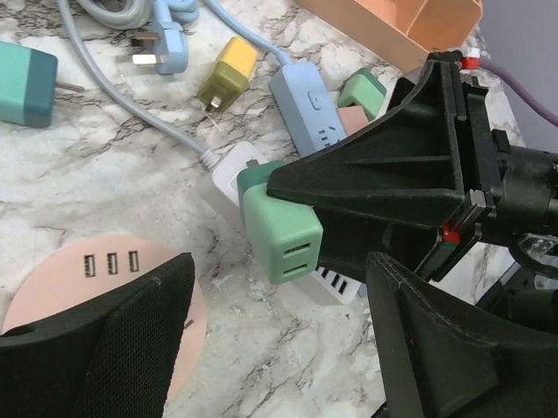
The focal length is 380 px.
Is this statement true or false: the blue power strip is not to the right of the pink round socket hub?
false

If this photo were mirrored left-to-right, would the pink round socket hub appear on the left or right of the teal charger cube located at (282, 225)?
right

